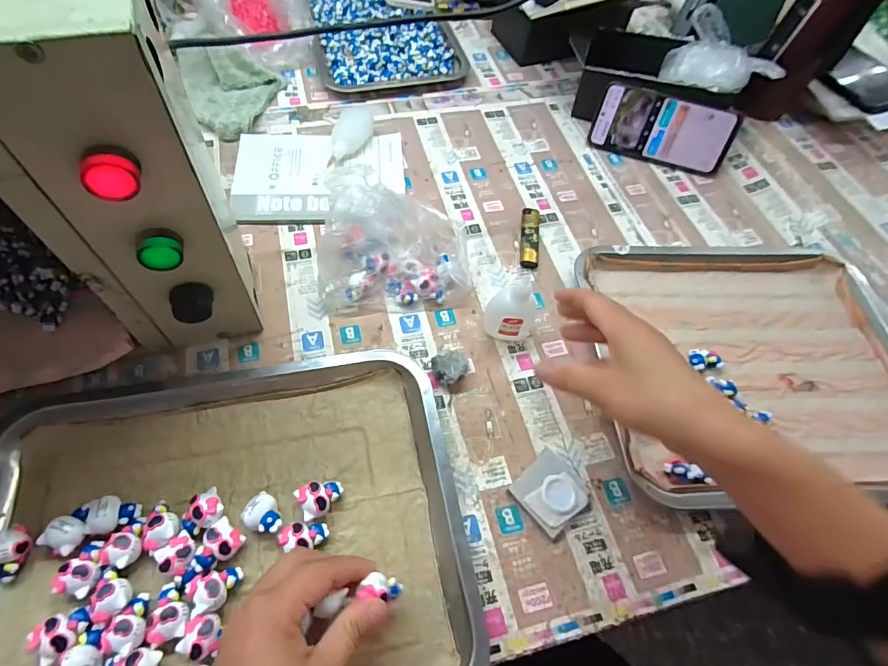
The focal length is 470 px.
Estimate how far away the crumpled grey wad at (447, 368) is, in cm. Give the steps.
Edge pixels: (430, 368), (470, 368)
Real span ≈ 3.7 cm
Span in the image = 470 - 430 = 40 px
Depth = focal length × real span / span in the image = 470 × 3.7 / 40 = 43.5 cm
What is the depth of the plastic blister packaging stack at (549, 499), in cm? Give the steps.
Edge pixels: (527, 467), (577, 516)
Real span ≈ 5.6 cm
Span in the image = √((577 - 527)² + (516 - 467)²) = 70 px
Depth = focal length × real span / span in the image = 470 × 5.6 / 70 = 37.6 cm
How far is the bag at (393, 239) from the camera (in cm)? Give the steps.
Edge pixels: (318, 247), (465, 247)
Real span ≈ 14.4 cm
Span in the image = 465 - 318 = 147 px
Depth = focal length × real span / span in the image = 470 × 14.4 / 147 = 46.0 cm
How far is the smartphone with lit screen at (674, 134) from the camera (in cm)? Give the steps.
Edge pixels: (597, 111), (731, 146)
Real span ≈ 17.4 cm
Span in the image = √((731 - 597)² + (146 - 111)²) = 138 px
Depth = focal length × real span / span in the image = 470 × 17.4 / 138 = 59.3 cm
